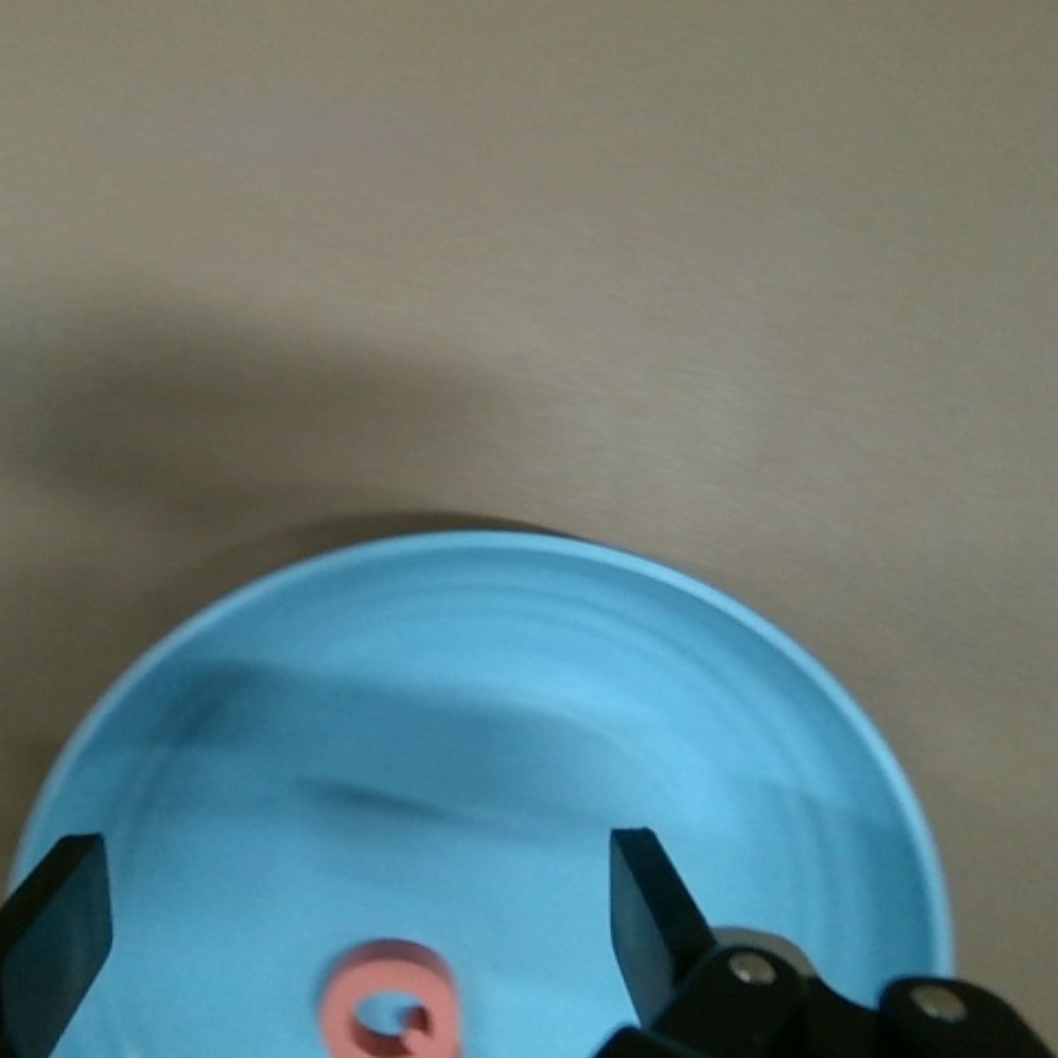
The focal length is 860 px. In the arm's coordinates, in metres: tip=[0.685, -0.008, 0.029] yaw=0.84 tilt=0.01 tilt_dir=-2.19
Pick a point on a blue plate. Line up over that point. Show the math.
Blue plate: at (400, 739)
Spot straight below the gripper: (370, 776)
Offset right in the image ≈ 0.007 m
Offset up in the image ≈ 0.009 m
Image right, in the arm's axes = (cos(yaw), sin(yaw)) = (cos(0.84), sin(0.84)) = (0.667, 0.745)
Image up, in the arm's axes = (-sin(yaw), cos(yaw)) = (-0.745, 0.667)
Move = offset right × image right + offset up × image up = 0.007 × (0.667, 0.745) + 0.009 × (-0.745, 0.667) = (-0.002, 0.011) m
Target = tip + move = (0.685, -0.008) + (-0.002, 0.011) = (0.683, 0.003) m
Distance to move = √((-0.002)² + 0.011²) = 0.011 m
Lined up before moving (within 0.02 m)? 0.011 < 0.02, so yes
